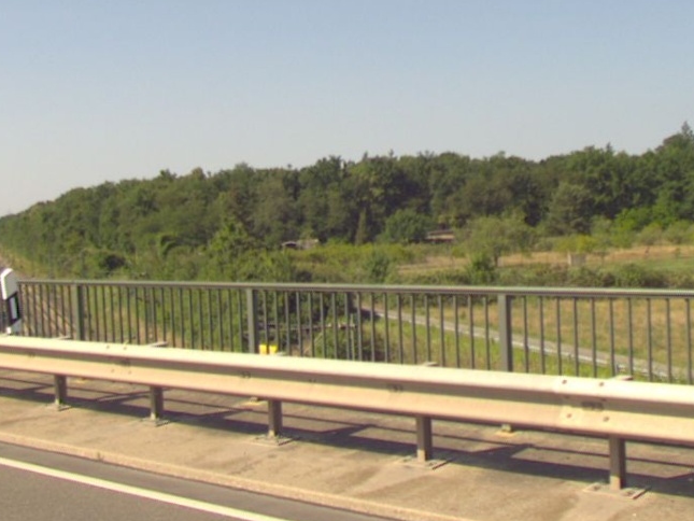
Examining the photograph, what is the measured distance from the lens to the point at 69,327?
35.4 ft

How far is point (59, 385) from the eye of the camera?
890cm

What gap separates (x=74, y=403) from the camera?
35.2 ft

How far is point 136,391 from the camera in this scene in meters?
8.26

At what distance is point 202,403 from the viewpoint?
774cm

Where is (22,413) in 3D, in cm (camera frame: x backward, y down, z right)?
(-1033, 145, -317)

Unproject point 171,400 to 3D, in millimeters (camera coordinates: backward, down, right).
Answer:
(-7985, 1016, -1323)

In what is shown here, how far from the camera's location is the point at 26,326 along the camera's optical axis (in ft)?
37.0

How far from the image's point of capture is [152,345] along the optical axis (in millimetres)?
9966

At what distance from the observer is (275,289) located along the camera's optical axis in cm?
7604

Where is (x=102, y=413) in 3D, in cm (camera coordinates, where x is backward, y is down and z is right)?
(-1004, 140, -232)

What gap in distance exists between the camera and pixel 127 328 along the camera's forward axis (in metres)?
10.2
